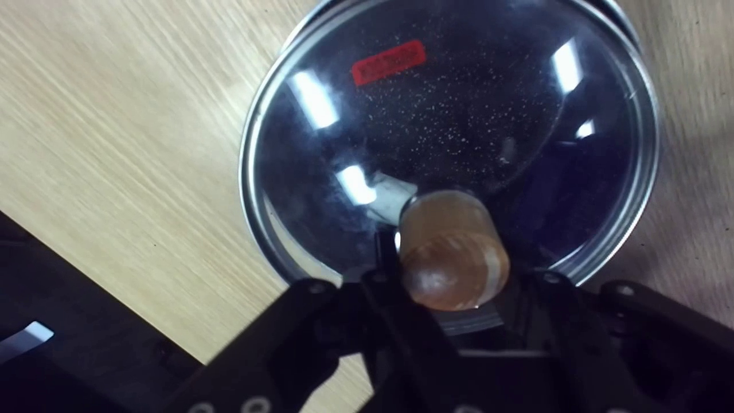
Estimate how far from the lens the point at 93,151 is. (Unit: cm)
Approx. 28.3 cm.

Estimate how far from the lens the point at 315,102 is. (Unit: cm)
Approx. 17.3 cm.

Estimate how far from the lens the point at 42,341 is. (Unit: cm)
Approx. 154.4 cm.

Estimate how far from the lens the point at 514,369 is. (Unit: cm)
Approx. 9.1 cm.

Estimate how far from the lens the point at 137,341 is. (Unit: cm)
Approx. 152.4 cm.

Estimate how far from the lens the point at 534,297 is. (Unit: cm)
Approx. 12.0 cm.

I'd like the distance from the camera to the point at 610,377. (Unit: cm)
Approx. 7.8 cm.

